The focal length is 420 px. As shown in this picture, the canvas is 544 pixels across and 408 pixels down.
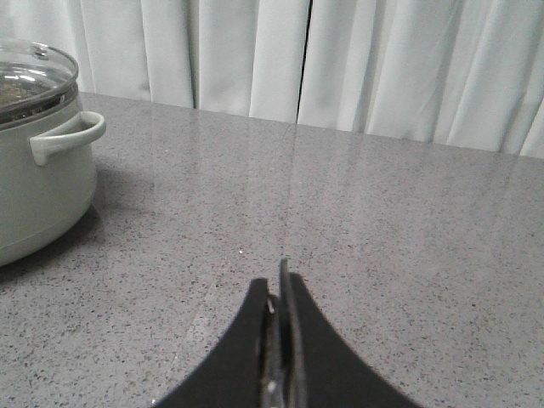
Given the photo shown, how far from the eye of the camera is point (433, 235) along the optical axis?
0.485 meters

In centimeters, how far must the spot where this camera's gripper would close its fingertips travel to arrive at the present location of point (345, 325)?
25.5

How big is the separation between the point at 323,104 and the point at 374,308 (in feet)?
1.515

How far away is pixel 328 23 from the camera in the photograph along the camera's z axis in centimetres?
67.9

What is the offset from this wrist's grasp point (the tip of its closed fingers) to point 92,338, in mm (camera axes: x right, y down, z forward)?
(-137, 78, 204)

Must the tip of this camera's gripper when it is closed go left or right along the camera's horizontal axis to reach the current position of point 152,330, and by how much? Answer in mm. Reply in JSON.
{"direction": "left", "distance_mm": 95}

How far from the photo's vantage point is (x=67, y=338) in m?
0.319

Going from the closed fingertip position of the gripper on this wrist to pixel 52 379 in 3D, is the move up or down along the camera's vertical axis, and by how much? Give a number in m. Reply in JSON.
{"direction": "down", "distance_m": 0.094}

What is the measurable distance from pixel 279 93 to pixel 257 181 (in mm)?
252

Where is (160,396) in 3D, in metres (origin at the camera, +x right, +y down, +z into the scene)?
(-0.073, 0.136, 0.284)

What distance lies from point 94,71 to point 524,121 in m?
0.772

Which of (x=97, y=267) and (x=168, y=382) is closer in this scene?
(x=168, y=382)

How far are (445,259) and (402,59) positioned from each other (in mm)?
373

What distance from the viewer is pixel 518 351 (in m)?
0.343

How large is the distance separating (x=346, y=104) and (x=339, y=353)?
27.74 inches

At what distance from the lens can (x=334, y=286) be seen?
1.287ft

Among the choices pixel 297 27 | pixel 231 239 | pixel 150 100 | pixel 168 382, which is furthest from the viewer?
pixel 150 100

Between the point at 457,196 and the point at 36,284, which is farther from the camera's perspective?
the point at 457,196

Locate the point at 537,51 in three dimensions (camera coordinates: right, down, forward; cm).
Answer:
(41.0, -21.8, 64.4)

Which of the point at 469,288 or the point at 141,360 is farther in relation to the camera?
the point at 469,288

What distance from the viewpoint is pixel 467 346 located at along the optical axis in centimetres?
34.3

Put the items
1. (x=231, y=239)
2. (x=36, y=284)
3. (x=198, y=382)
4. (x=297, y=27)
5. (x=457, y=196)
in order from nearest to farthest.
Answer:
(x=198, y=382) < (x=36, y=284) < (x=231, y=239) < (x=457, y=196) < (x=297, y=27)

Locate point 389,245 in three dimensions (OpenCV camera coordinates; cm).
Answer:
(13.2, 5.6, 45.9)

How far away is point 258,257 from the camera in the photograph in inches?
16.58

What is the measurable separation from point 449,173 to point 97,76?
0.656 m

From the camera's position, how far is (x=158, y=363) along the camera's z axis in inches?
12.06

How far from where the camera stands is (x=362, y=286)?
0.397m
